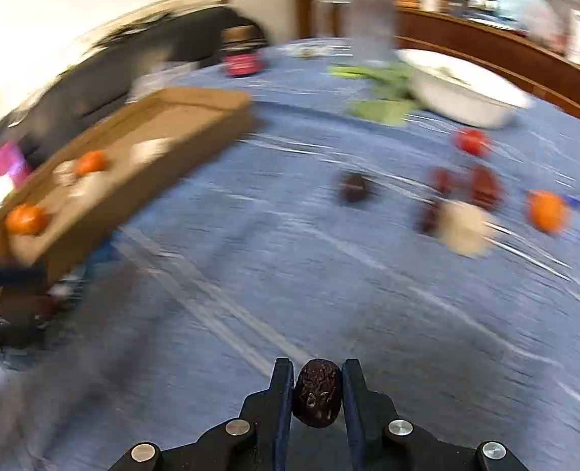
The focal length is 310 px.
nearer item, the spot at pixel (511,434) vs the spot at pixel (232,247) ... spot at pixel (511,434)
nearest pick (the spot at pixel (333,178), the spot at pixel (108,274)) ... spot at pixel (108,274)
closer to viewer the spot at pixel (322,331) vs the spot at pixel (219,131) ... spot at pixel (322,331)
